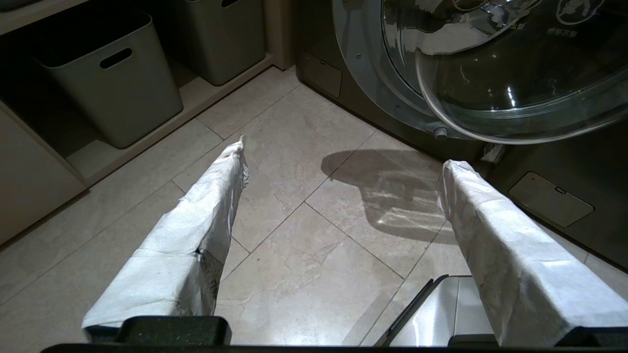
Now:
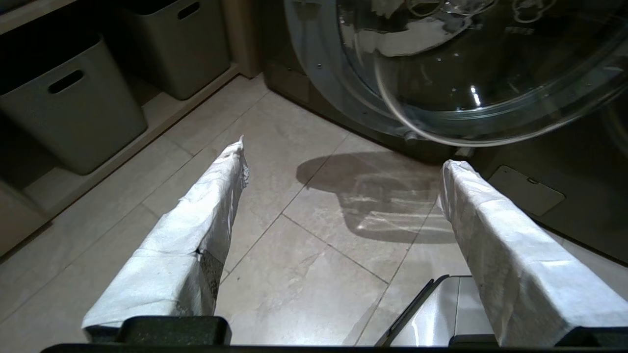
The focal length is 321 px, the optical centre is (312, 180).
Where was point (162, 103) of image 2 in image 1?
[198, 87]
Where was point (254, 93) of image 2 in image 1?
[286, 84]
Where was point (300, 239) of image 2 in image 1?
[320, 227]
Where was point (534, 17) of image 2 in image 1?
[579, 19]
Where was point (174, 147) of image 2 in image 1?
[206, 130]
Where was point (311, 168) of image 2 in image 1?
[336, 161]
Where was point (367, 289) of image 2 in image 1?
[383, 282]
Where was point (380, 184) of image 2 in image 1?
[403, 182]
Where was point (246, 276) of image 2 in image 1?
[266, 258]
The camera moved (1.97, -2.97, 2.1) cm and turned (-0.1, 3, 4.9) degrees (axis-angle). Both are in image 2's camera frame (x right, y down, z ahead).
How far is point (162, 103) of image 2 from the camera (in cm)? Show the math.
Same point in image 1: (198, 87)
Lens distortion: small
Corrected for the turn = (198, 87) rotated by (0.1, -3, -4.9) degrees = (171, 95)
Parallax in x = 171 − 162 = 9 px, too small to triangulate
Estimated depth ≈ 107.2 cm
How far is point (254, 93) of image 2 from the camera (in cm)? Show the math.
Same point in image 1: (286, 84)
Lens distortion: small
Corrected for the turn = (286, 84) rotated by (0.1, -3, -4.9) degrees = (261, 86)
Parallax in x = 261 − 254 = 7 px, too small to triangulate
Estimated depth ≈ 116.5 cm
